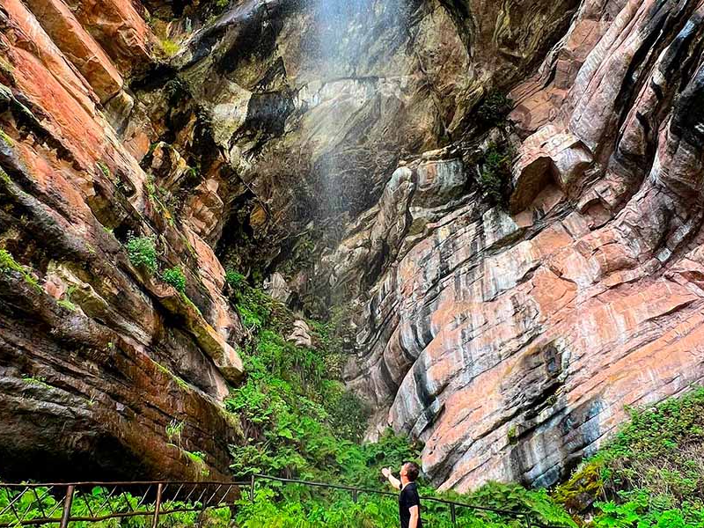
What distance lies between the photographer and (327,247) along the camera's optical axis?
20637mm

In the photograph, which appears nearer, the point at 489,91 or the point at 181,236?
the point at 181,236

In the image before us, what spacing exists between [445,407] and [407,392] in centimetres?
190

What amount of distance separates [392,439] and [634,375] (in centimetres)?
677

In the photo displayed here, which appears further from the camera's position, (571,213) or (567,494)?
(571,213)

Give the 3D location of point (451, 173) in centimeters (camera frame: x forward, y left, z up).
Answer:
(1669, -394, 359)

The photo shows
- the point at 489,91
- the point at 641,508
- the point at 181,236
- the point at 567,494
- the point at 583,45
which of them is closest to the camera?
the point at 641,508

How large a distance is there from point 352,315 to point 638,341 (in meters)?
11.6

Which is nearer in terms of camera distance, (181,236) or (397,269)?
(181,236)

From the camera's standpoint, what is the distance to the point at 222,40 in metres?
16.7

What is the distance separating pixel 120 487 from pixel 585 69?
626 inches

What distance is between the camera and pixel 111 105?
40.2ft

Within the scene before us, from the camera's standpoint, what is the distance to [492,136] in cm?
1623

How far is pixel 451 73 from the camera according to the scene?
17.9m

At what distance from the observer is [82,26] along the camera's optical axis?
12.9 m

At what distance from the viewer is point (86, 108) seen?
9.73m

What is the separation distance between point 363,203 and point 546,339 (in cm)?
1159

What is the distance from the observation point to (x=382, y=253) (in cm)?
1870

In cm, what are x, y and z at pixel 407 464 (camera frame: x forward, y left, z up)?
(456, -61, -218)

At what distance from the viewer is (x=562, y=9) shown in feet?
52.5

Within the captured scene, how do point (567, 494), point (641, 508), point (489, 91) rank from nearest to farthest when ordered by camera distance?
point (641, 508)
point (567, 494)
point (489, 91)

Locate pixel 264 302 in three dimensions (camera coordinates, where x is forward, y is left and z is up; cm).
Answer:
(1665, 352, -154)

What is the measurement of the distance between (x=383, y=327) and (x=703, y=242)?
10.4m
